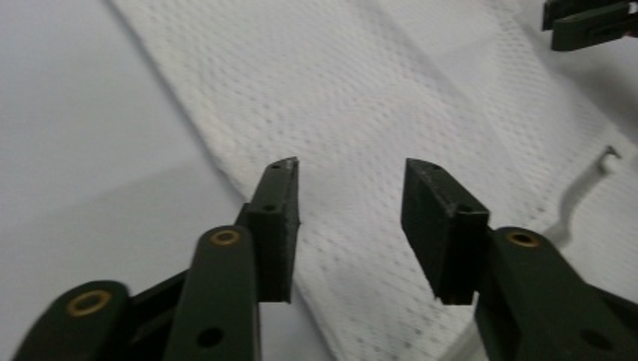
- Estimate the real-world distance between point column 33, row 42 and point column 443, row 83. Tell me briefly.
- I get 20.7 centimetres.
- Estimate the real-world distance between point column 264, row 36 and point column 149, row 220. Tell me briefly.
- I get 10.8 centimetres.
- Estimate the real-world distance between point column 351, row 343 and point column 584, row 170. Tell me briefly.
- I get 20.8 centimetres.
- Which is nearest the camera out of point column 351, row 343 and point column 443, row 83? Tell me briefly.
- The nearer one is point column 351, row 343.
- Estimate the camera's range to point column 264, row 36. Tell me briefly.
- It's 17.0 centimetres away.
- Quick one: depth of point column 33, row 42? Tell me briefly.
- The depth is 13.1 centimetres.
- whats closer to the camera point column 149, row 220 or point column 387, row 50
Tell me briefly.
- The closer one is point column 149, row 220.
